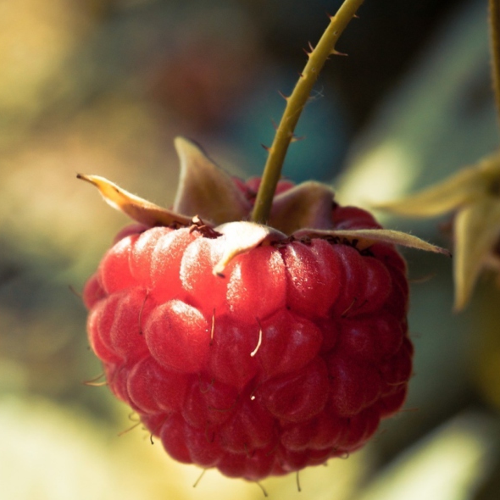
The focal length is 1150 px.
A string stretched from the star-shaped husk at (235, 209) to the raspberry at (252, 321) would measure 0.010 metres.
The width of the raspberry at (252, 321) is 0.017 metres.
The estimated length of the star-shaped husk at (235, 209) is 0.021 metres.
